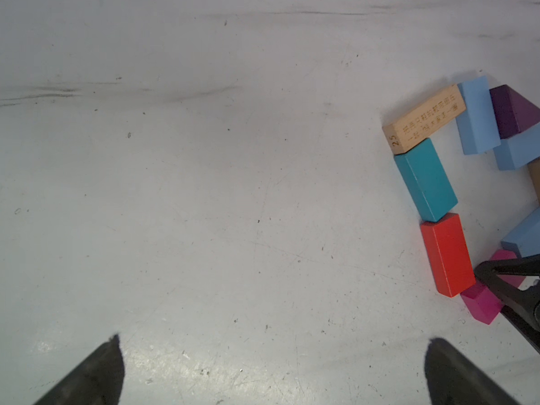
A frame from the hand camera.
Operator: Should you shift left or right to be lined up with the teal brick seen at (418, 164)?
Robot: right
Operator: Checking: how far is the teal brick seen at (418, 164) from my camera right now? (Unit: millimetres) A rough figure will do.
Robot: 245
